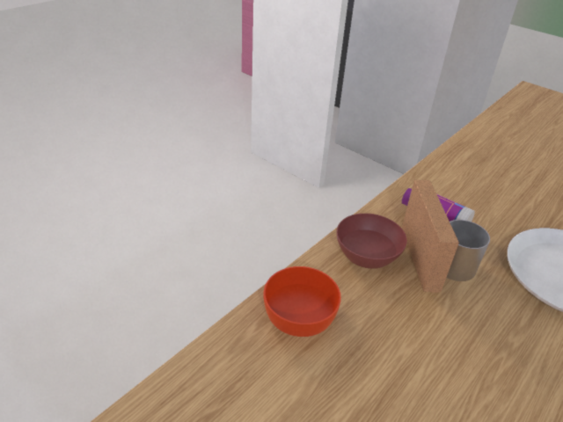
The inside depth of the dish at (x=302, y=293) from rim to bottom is 0.029 m.
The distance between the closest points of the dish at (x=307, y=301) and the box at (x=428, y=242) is 0.133 m.
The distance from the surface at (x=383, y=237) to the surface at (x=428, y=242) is 0.104 m.
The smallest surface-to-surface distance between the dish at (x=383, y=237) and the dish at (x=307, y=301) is 0.060 m.
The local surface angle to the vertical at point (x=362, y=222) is 24 degrees.
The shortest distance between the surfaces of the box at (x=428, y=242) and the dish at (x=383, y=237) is 0.013 m.
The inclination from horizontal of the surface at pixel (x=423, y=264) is 90 degrees.
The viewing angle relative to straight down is 52 degrees.
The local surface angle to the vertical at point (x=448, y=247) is 0 degrees.
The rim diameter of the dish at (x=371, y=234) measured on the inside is 0.104 m.
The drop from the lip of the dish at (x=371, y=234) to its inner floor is 0.026 m.
